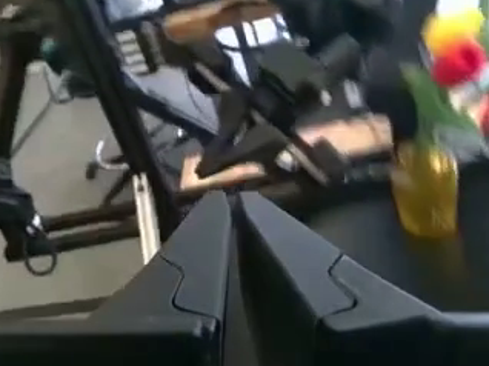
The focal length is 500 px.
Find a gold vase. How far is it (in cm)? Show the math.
Position in the image: (428, 168)
Endpoints: (425, 143), (425, 236)
Apparent size = 236 - 143 = 93 px
True size ≈ 10.9 cm
Distance = focal length · true size / apparent size = 500 · 10.9 / 93 = 58.6 cm
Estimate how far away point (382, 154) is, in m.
0.704
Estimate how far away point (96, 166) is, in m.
2.707
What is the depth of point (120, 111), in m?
0.640
